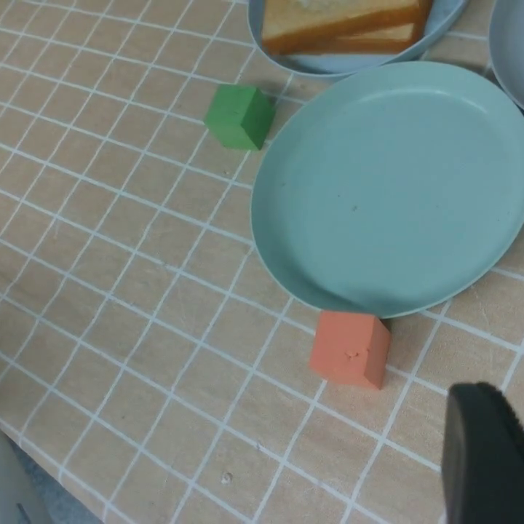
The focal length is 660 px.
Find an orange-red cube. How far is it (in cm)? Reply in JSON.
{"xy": [348, 350], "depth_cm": 37.5}
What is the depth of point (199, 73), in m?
0.565
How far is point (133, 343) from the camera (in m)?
0.480
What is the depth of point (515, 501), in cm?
8.3
